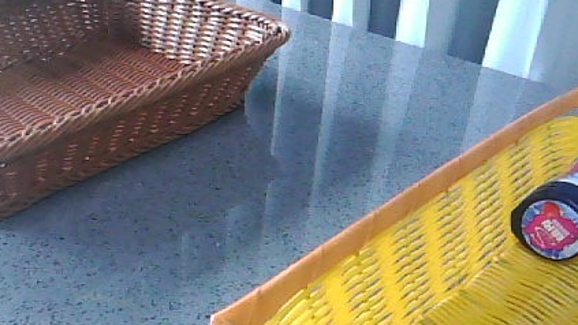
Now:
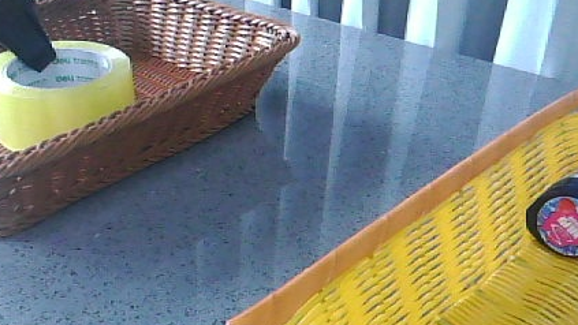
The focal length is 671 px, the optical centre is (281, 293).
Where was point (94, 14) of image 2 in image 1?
[83, 1]
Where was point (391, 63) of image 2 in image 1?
[381, 62]
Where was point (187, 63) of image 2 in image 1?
[177, 54]
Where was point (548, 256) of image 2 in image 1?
[531, 258]
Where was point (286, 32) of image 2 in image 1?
[277, 26]
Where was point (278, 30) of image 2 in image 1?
[268, 25]
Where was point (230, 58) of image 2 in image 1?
[220, 50]
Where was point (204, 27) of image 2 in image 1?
[194, 19]
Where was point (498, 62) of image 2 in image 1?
[486, 64]
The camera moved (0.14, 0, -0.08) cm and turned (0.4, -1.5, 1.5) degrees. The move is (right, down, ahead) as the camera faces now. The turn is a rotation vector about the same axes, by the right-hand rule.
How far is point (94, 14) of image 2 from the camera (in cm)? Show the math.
Same point in image 1: (83, 1)
Lens distortion: small
Corrected for the turn = (83, 1) rotated by (-0.4, 1.5, -1.5) degrees = (95, 14)
Disparity in x = 95 - 94 = 1 px, too small to triangulate
Depth ≈ 66.2 cm
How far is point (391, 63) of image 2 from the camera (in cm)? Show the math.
Same point in image 1: (381, 62)
Lens distortion: small
Corrected for the turn = (381, 62) rotated by (-0.4, 1.5, -1.5) degrees = (393, 64)
Disparity in x = 393 - 391 = 2 px, too small to triangulate
Depth ≈ 71.1 cm
